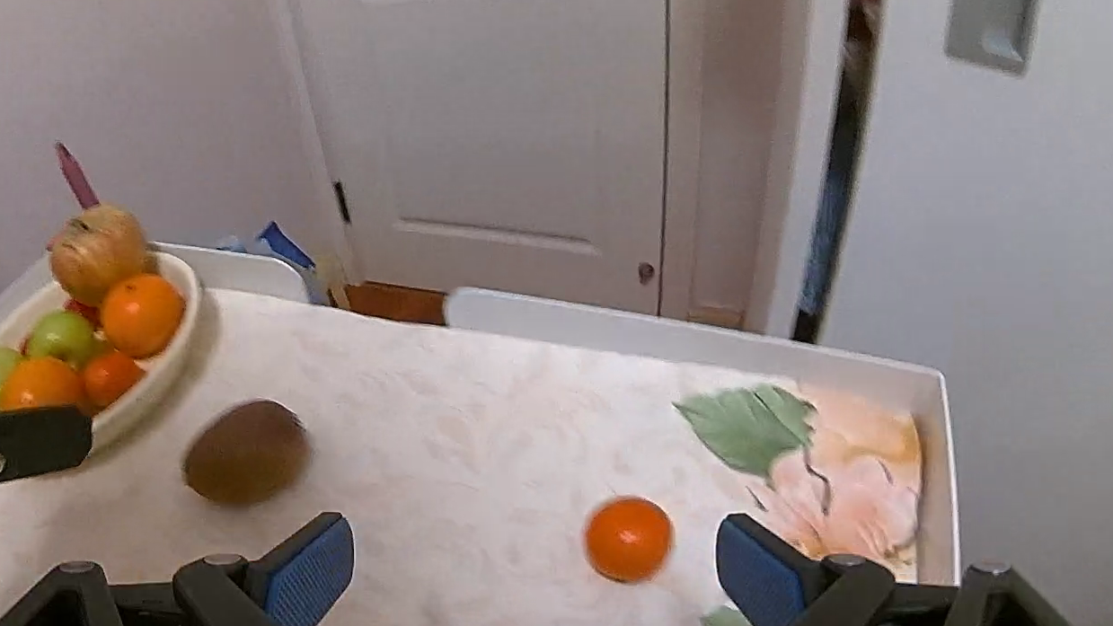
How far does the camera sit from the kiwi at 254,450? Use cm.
30.3 centimeters
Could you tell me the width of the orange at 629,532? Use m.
0.035 meters
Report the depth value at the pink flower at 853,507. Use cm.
28.4 centimeters
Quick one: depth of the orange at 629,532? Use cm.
26.0 centimeters
